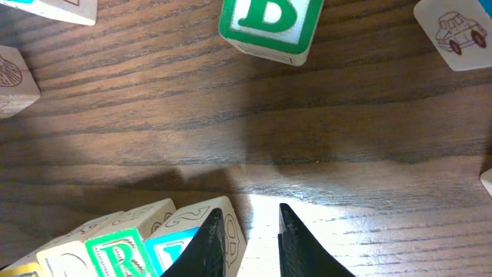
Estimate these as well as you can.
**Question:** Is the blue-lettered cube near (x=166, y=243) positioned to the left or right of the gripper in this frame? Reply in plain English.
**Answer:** Left, as far as I can tell.

